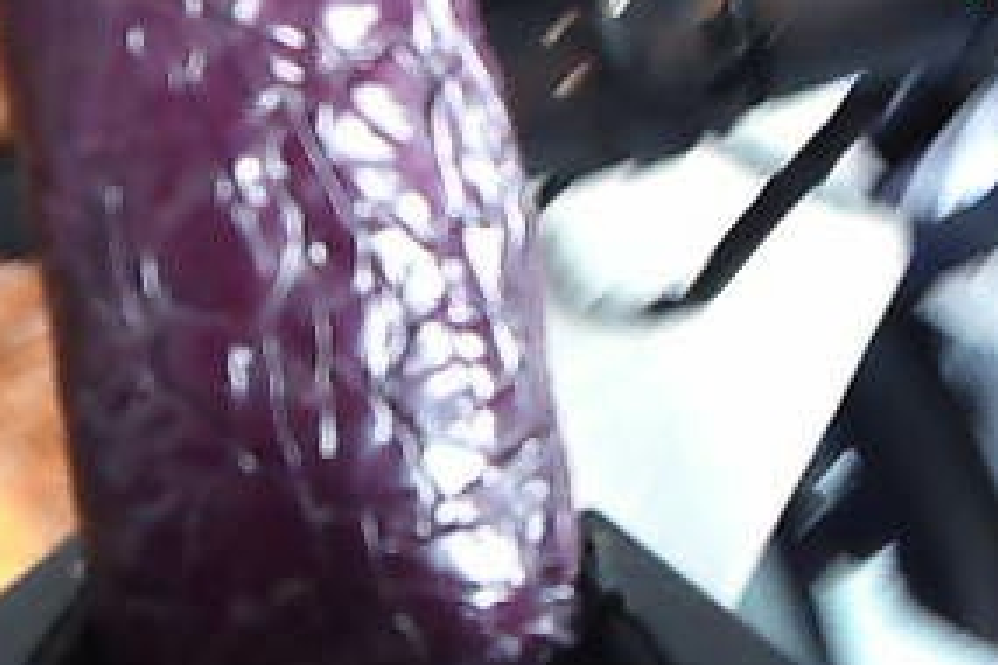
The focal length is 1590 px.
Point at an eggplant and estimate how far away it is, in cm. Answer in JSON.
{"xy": [257, 85], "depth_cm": 10.0}
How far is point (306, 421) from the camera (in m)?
0.101
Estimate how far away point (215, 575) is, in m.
0.103
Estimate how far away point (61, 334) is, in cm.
10.6
